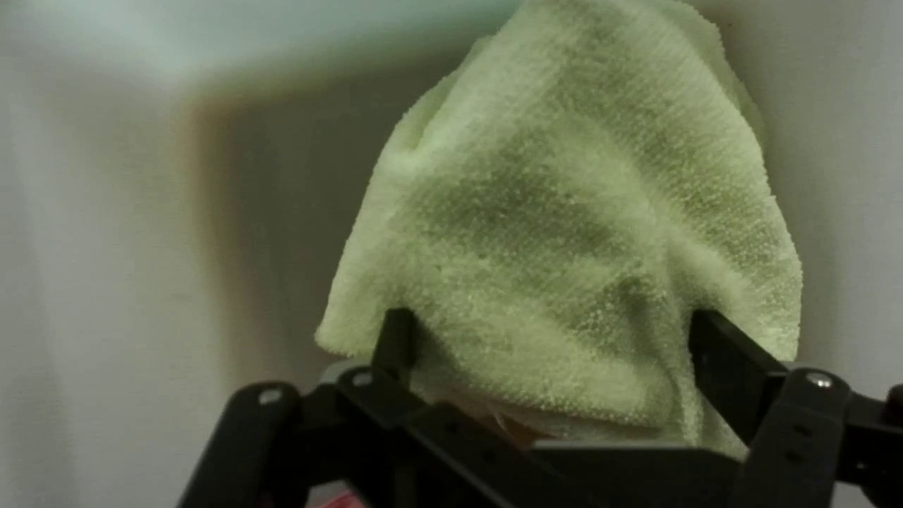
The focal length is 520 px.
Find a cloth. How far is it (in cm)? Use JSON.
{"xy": [568, 217], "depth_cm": 13.8}
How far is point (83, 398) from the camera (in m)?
0.158
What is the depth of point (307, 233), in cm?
21.9
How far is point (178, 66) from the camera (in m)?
0.193
